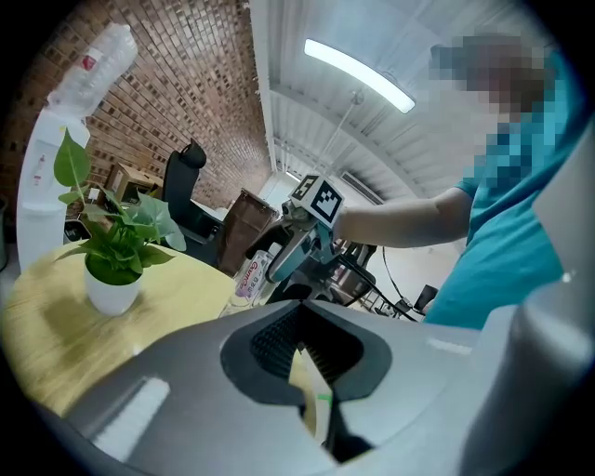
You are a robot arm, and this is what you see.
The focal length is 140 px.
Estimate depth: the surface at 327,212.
21.7cm
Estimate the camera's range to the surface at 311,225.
21.1cm
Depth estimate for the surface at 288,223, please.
23.7cm
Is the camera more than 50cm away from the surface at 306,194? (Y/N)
N
